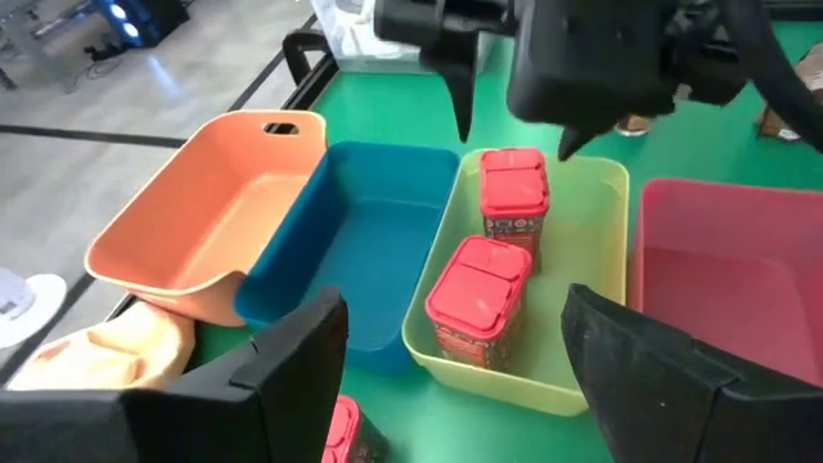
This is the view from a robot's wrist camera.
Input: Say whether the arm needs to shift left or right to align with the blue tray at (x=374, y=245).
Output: left
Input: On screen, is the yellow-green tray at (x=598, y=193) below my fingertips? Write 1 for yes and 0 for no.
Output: 0
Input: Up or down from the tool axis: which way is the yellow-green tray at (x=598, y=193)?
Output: down
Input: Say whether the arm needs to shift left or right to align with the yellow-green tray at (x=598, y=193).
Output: right
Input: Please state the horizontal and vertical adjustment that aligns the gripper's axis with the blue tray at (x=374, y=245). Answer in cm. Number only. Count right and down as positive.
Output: -5.1, 9.2
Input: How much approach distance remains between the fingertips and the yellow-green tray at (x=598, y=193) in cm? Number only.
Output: 25.2
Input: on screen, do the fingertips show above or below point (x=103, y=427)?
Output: above
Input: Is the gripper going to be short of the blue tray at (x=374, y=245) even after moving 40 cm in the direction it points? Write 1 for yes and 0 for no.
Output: 0
